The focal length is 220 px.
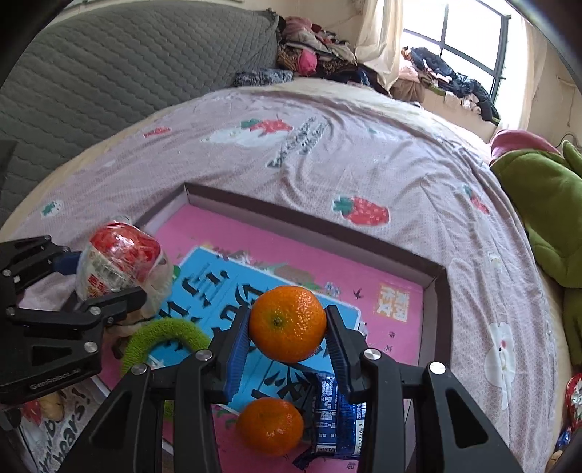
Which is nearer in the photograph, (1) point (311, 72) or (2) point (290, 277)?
(2) point (290, 277)

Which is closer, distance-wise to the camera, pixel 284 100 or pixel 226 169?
pixel 226 169

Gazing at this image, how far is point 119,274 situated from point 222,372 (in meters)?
0.10

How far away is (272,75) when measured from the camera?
0.91 m

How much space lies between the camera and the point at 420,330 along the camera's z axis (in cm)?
16.1

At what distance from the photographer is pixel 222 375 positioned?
0.07 metres

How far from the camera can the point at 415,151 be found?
1.276 ft

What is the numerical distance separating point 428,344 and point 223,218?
0.770ft

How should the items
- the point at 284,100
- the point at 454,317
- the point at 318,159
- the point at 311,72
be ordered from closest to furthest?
the point at 454,317
the point at 318,159
the point at 284,100
the point at 311,72

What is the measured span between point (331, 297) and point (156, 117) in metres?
0.69

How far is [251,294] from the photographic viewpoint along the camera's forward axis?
0.585 feet

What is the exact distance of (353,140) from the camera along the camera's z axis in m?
0.39

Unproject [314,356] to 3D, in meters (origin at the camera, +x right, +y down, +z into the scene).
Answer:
(0.018, 0.073, 0.149)

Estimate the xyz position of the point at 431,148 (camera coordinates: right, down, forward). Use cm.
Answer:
(35.2, -26.2, 42.3)

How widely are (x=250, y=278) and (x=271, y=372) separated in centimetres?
8.2

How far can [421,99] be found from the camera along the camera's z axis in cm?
161.3

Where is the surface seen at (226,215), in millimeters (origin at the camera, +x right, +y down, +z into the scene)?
(-68, -43, 235)

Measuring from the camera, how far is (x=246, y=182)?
285 millimetres

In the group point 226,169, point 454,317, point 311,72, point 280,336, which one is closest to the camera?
point 280,336

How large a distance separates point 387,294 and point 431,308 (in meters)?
0.04

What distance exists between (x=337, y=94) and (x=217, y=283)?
1.00m

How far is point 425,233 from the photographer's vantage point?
0.24 m

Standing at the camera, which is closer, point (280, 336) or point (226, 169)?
point (280, 336)
